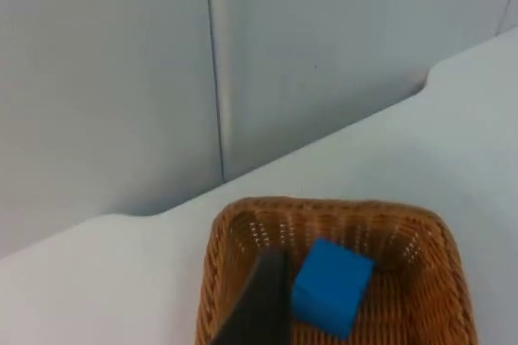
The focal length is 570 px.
Before the grasp: does the blue cube fit within a 30 millimeters grip aperture?
=> Nope
Please determine how far apart the basket @ (341,209) and the blue cube @ (332,287) are. I need it in mm.
=> Best guess: 72 millimeters.
What is the depth value of the basket? I need it in mm.
=> The basket sits about 480 millimeters away.
